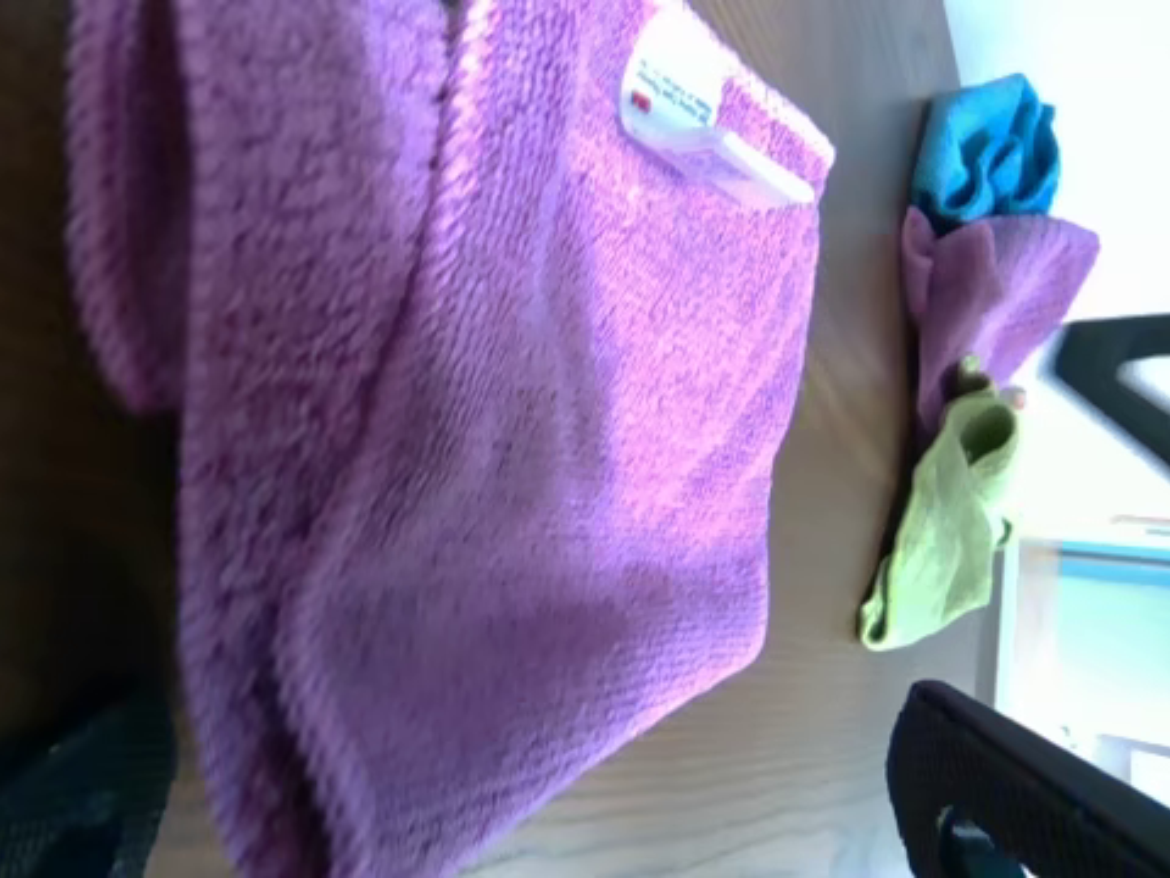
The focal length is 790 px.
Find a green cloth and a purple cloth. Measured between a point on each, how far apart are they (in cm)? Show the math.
Green cloth: pixel (932, 588), depth ≈ 45.9 cm
Purple cloth: pixel (995, 276), depth ≈ 44.0 cm
Difference in the image plane ≈ 18.0 cm
Depth difference = 45.9 − 44.0 = 1.9 cm
Total distance = √(difference in the image plane² + depth difference²) = √(18.0² + 1.9²) = 18.1 cm
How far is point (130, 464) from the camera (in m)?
0.10
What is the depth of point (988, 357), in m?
0.53
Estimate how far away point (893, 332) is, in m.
0.43
